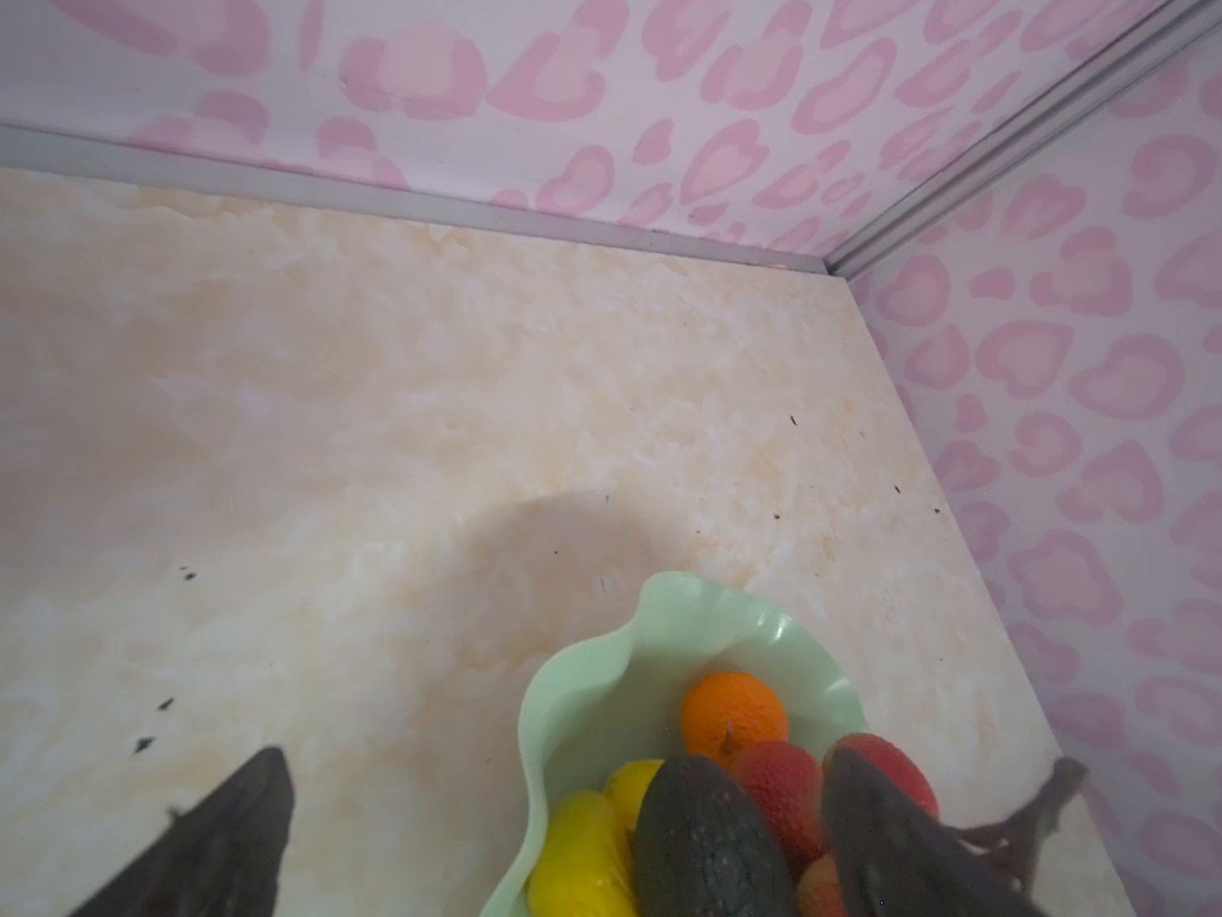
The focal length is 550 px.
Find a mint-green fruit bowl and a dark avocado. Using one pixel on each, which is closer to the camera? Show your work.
Mint-green fruit bowl: at (602, 734), depth ≈ 25.9 cm
Dark avocado: at (712, 874), depth ≈ 17.4 cm
Comparison: 17.4 < 25.9
Closer to the camera: dark avocado
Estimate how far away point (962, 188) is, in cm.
54.8
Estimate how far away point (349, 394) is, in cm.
25.8
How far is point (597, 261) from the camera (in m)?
0.39
